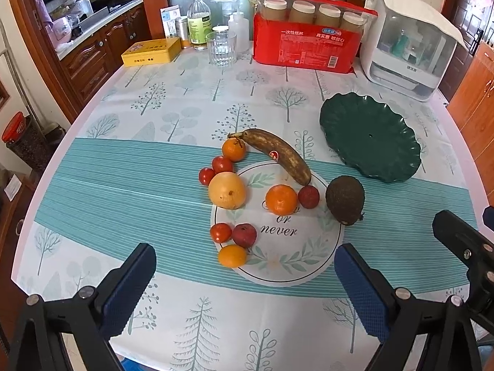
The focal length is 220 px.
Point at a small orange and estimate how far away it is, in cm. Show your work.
Location: (281, 198)
Endpoints: (265, 200), (297, 200)
Size in the image = 297 − 265 = 32 px
Actual size ≈ 4.6 cm
Distance from the camera = focal length × actual size ÷ size in the image = 220 × 4.6 ÷ 32 = 31.6 cm
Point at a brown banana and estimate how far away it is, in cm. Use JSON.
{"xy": [261, 140], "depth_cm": 36.6}
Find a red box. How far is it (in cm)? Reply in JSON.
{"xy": [279, 43], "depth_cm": 48.0}
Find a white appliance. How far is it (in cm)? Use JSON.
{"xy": [407, 47], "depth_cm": 39.9}
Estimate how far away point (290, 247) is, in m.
0.304
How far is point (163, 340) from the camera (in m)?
0.233
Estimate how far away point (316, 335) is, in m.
0.236
